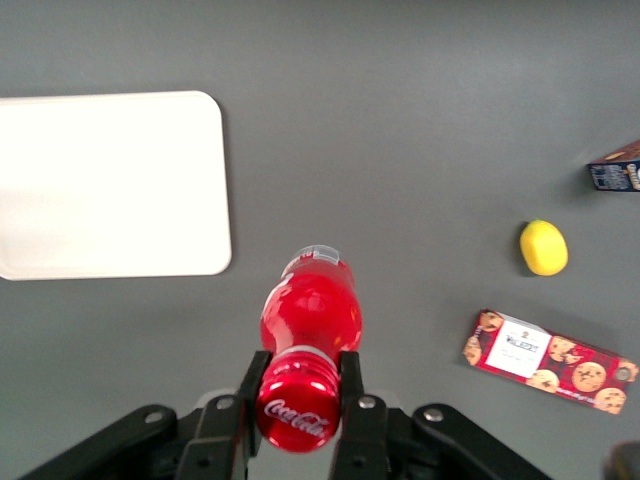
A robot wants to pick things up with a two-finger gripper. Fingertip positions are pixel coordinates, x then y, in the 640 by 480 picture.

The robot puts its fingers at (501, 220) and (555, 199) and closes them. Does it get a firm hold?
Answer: No

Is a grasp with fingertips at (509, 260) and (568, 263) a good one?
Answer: Yes

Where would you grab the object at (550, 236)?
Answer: [[512, 258], [564, 235]]

